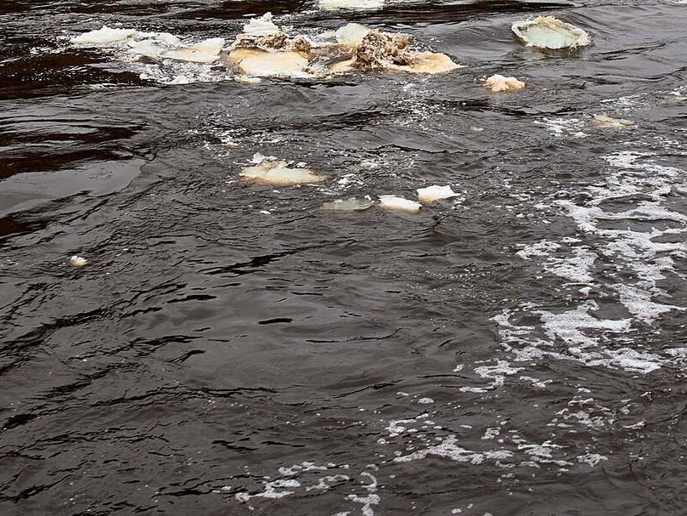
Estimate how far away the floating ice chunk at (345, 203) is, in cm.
730.9
